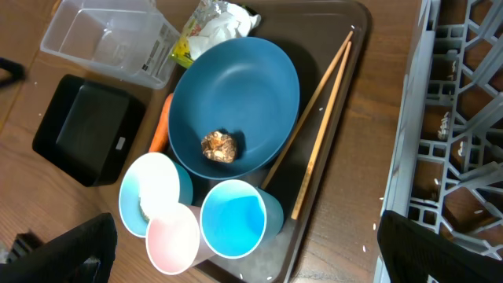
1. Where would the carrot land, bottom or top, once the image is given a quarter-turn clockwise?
Top
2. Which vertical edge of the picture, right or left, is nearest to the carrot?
Left
